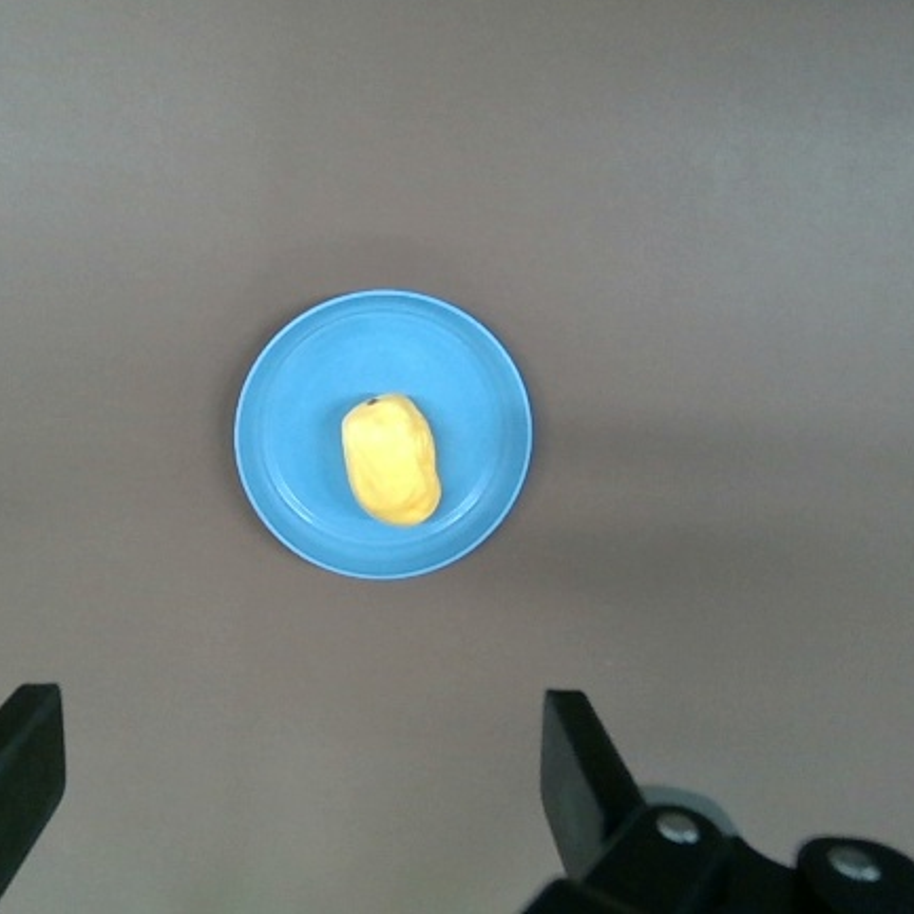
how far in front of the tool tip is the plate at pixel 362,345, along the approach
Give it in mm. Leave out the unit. 391
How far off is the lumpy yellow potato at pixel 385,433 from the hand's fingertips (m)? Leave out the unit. 0.358
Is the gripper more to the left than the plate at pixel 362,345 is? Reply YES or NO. YES
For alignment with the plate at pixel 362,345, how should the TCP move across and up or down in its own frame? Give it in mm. 13 to the right and 59 up
